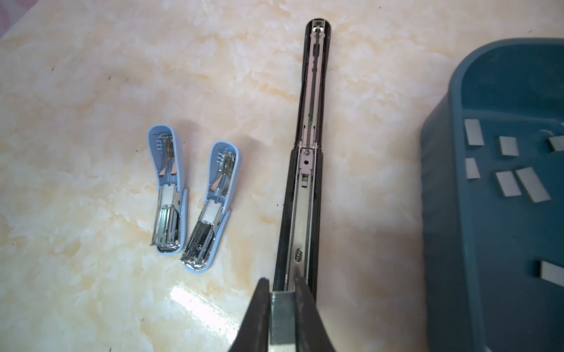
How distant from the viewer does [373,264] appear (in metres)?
0.167

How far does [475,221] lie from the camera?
0.164 meters

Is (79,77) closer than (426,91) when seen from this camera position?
No

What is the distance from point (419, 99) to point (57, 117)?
42.8 centimetres

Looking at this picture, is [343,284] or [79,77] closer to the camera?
[343,284]

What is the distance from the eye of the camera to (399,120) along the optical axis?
7.90 inches

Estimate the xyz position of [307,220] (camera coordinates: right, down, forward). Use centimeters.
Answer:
(2.1, 3.2, 15.6)

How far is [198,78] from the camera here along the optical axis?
242mm

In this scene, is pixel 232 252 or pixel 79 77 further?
pixel 79 77

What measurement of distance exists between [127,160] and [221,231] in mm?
138

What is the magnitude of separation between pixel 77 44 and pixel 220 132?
0.269 m

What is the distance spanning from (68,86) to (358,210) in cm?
38.8

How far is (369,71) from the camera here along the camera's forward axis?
0.221 metres

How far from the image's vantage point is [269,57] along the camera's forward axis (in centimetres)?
24.1

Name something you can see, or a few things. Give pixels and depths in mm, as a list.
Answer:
- dark blue tray (442, 213): 133 mm
- long black stapler (305, 198): 161 mm

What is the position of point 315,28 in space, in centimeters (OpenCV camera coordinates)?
(3.7, -14.6, 20.8)

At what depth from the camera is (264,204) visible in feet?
0.625

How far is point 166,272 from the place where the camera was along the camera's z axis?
0.182 m
